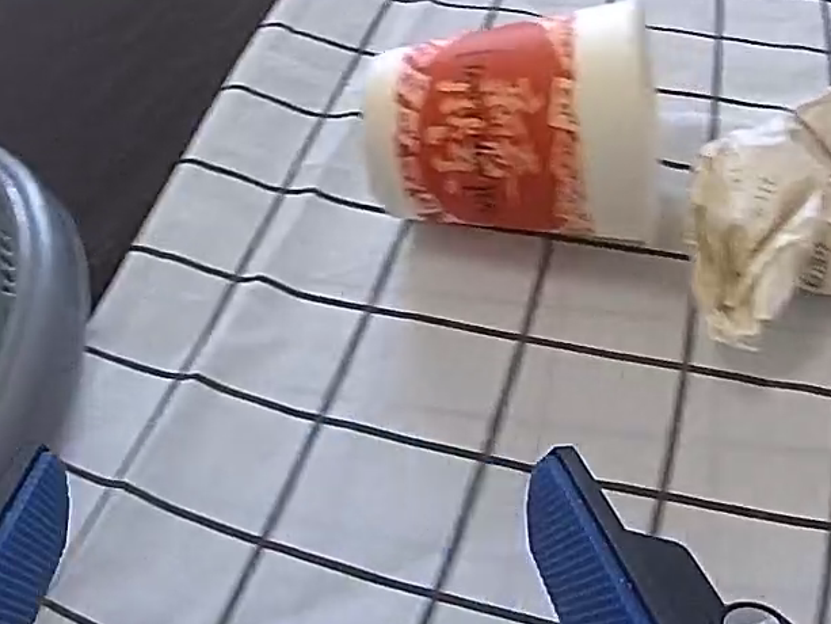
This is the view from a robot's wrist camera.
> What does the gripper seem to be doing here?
It seems to be clearing up litter from a cloth-covered surface.
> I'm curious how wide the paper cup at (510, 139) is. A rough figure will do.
about 6 cm
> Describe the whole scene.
A cream cup with a red printed band lies on its side on a white cloth with a dark grid pattern, and a piece of crumpled paper is to its right. Two blue-tipped gripper fingers reach in from the bottom. Part of a rounded grey object shows at the left edge, with a dark surface in the upper left.
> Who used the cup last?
Can't tell from the photo.
